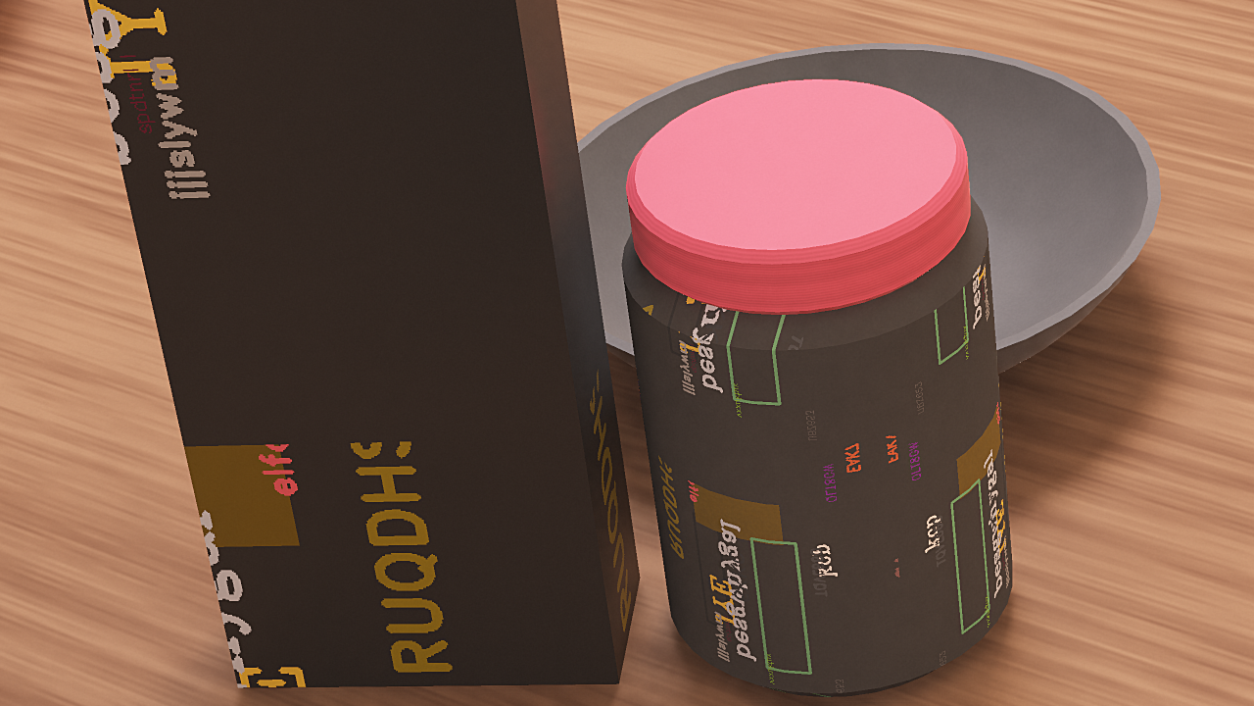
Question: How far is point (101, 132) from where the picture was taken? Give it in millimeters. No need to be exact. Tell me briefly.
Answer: Point (101, 132) appears at a camera distance of 1014 mm.

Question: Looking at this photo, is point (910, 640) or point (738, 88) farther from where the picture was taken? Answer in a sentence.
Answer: Seen from the camera, of point (910, 640) and point (738, 88) the further one is point (738, 88).

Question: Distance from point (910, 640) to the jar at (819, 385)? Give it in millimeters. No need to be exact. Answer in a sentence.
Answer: Going straight from the jar at (819, 385) to point (910, 640) covers 68 mm.

